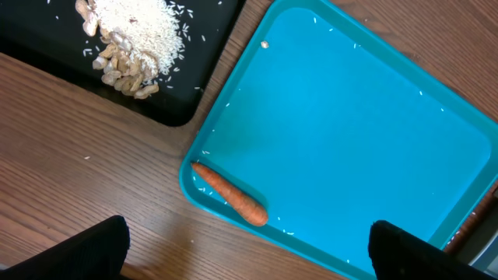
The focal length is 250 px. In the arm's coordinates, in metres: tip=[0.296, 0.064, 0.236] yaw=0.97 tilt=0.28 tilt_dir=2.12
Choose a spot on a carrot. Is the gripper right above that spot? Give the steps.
Carrot: pixel (250, 209)
Going straight down, the gripper lands at: (227, 130)
Gap right in the image ≈ 0.028 m
Gap up in the image ≈ -0.101 m
Image right, in the arm's axes = (cos(yaw), sin(yaw)) = (cos(0.97), sin(0.97)) = (0.565, 0.825)
Image up, in the arm's axes = (-sin(yaw), cos(yaw)) = (-0.825, 0.565)
Move = gap right × image right + gap up × image up = 0.028 × (0.565, 0.825) + (-0.101) × (-0.825, 0.565) = (0.099, -0.034) m
New position = tip + move = (0.296, 0.064) + (0.099, -0.034) = (0.395, 0.030) m
Distance to move = √(0.099² + (-0.034)²) = 0.105 m
Lined up (within 0.02 m)? 0.105 ≥ 0.02, so no
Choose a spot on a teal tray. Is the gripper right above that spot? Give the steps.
Teal tray: pixel (341, 136)
Going straight down, the gripper lands at: (227, 130)
Gap right in the image ≈ 0.156 m
Gap up in the image ≈ -0.010 m
Image right, in the arm's axes = (cos(yaw), sin(yaw)) = (cos(0.97), sin(0.97)) = (0.565, 0.825)
Image up, in the arm's axes = (-sin(yaw), cos(yaw)) = (-0.825, 0.565)
Move = gap right × image right + gap up × image up = 0.156 × (0.565, 0.825) + (-0.010) × (-0.825, 0.565) = (0.096, 0.123) m
New position = tip + move = (0.296, 0.064) + (0.096, 0.123) = (0.392, 0.187) m
Distance to move = √(0.096² + 0.123²) = 0.156 m
Lined up (within 0.02 m)? 0.156 ≥ 0.02, so no
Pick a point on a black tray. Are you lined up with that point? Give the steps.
Black tray: pixel (42, 40)
Going straight down, the gripper lands at: (227, 130)
Gap right in the image ≈ -0.212 m
Gap up in the image ≈ 0.107 m
Image right, in the arm's axes = (cos(yaw), sin(yaw)) = (cos(0.97), sin(0.97)) = (0.565, 0.825)
Image up, in the arm's axes = (-sin(yaw), cos(yaw)) = (-0.825, 0.565)
Move = gap right × image right + gap up × image up = -0.212 × (0.565, 0.825) + 0.107 × (-0.825, 0.565) = (-0.208, -0.114) m
New position = tip + move = (0.296, 0.064) + (-0.208, -0.114) = (0.088, -0.050) m
Distance to move = √((-0.208)² + (-0.114)²) = 0.237 m
Lined up (within 0.02 m)? 0.237 ≥ 0.02, so no
